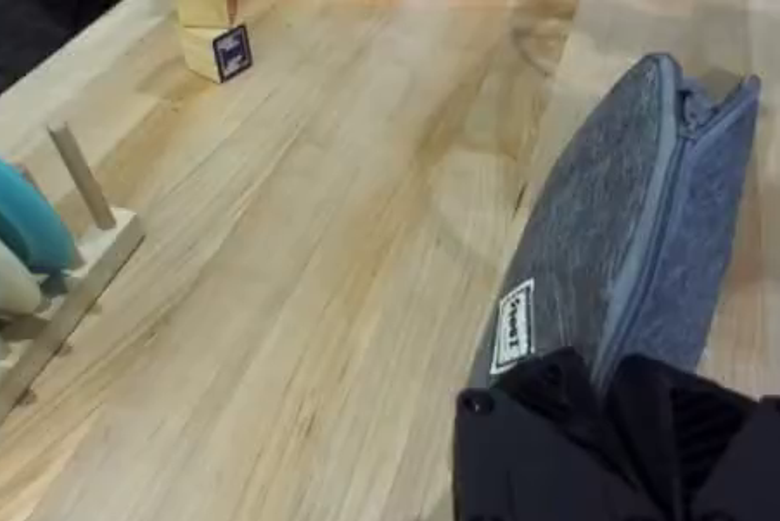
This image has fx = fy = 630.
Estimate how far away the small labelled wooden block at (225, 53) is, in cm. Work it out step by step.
Actual size ~ 4.2 cm
Edges: (183, 56), (252, 52)
Size in pixels = sqrt((252 - 183)**2 + (56 - 52)**2) = 69 px
Depth = focal length * actual size / size in pixels = 630 * 4.2 / 69 = 38.3 cm
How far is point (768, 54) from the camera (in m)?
0.475
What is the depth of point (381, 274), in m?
0.312
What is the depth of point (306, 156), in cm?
36.2
